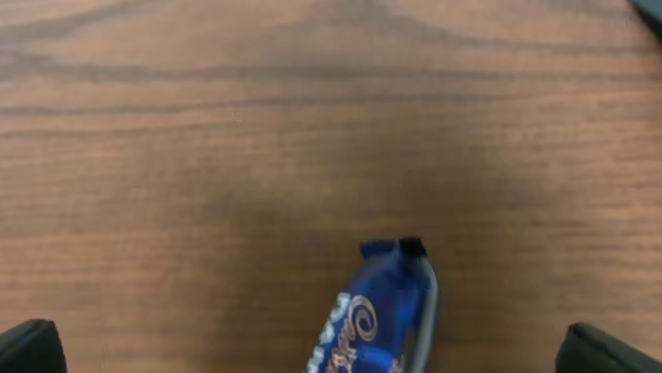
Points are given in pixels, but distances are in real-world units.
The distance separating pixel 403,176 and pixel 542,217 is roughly 5.4 centimetres.
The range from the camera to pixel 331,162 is 21.6 centimetres.
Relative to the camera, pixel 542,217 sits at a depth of 19.3 centimetres.
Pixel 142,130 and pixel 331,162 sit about 9.3 centimetres from each other.
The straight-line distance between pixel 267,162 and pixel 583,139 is 12.7 centimetres.
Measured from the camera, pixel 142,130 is 23.8 centimetres away.
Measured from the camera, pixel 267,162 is 22.1 centimetres away.
